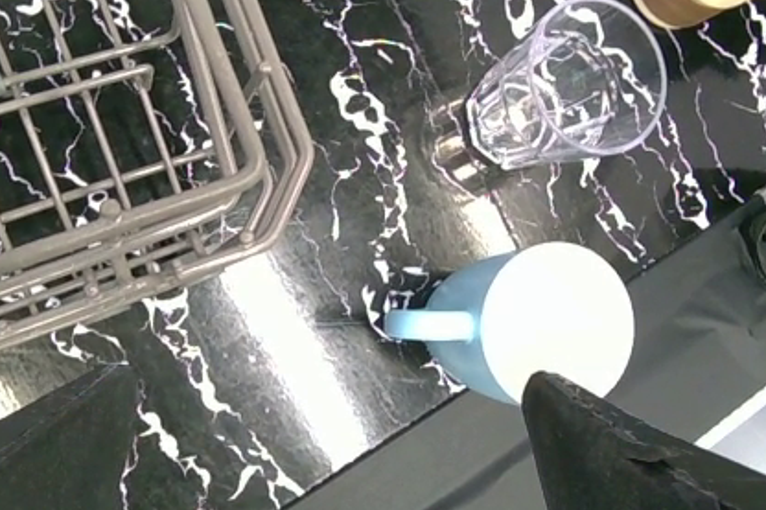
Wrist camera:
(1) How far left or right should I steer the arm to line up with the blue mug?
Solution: 9.8cm to the right, roughly.
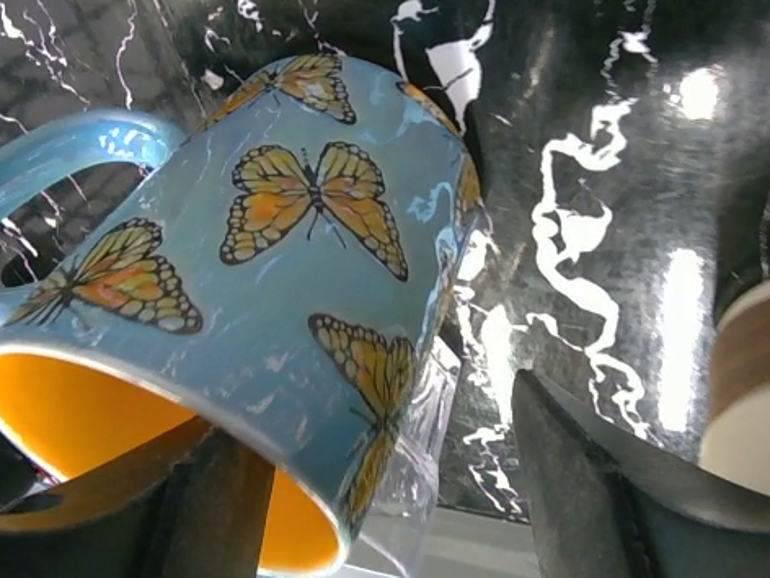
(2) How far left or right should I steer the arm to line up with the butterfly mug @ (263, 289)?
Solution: 2.4cm to the left, roughly.
